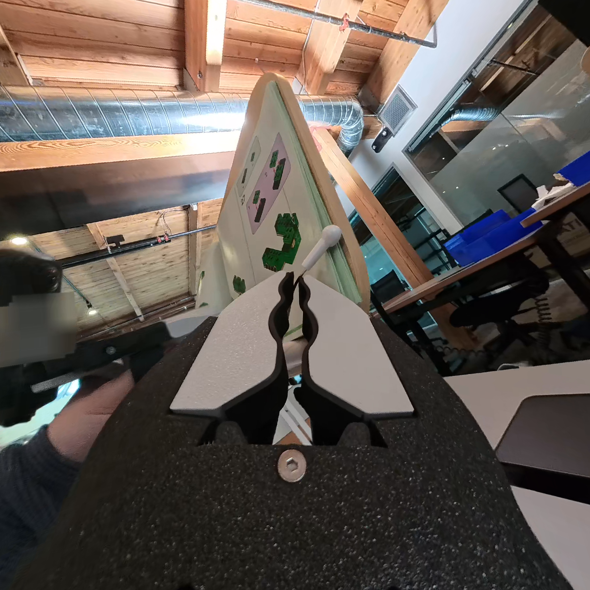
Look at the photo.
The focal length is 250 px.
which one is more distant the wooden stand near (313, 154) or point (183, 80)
point (183, 80)
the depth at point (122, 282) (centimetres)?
404.6cm
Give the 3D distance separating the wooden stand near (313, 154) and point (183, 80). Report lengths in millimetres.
2999mm
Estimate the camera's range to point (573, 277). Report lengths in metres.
1.253m
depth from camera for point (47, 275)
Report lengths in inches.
7.7in
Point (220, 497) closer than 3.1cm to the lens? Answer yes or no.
no
